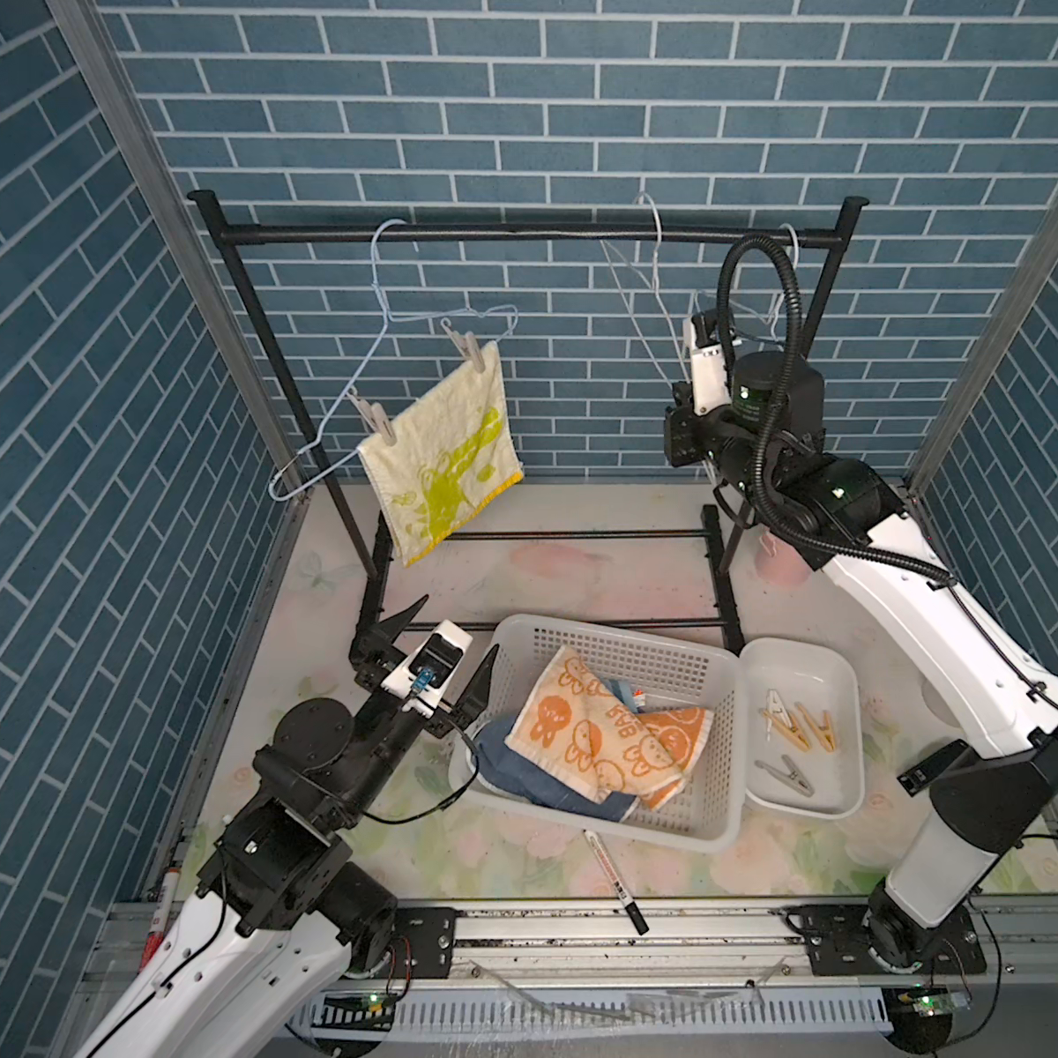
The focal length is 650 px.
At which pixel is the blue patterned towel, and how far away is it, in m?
(507, 768), 0.818 m
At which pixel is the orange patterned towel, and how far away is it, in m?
(577, 733), 0.824 m
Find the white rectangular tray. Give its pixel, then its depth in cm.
(803, 752), 90.0 cm
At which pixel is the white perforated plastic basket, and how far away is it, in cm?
(678, 671), 91.9 cm
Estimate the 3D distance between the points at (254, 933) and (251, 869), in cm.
4.3
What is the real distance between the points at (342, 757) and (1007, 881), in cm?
81.6
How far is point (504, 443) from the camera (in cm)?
96.3
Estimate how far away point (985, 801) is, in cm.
46.8
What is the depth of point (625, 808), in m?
0.83
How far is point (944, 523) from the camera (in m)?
1.21
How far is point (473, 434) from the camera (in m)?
0.89
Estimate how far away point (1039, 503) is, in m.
0.94
